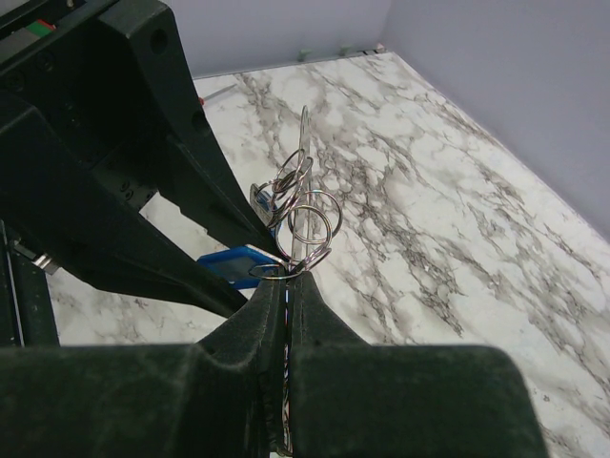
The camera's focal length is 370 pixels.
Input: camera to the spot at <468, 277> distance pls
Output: The spot at <468, 277> is at a depth of 47.4 cm.
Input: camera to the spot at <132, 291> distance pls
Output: Seen from the camera, the spot at <132, 291> lies at a depth of 16.9 cm.
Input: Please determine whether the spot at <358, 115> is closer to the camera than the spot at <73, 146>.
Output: No.
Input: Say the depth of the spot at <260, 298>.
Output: The spot at <260, 298> lies at roughly 10.9 cm from the camera.
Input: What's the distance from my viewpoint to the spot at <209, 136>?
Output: Looking through the camera, the spot at <209, 136> is about 14.8 cm away.
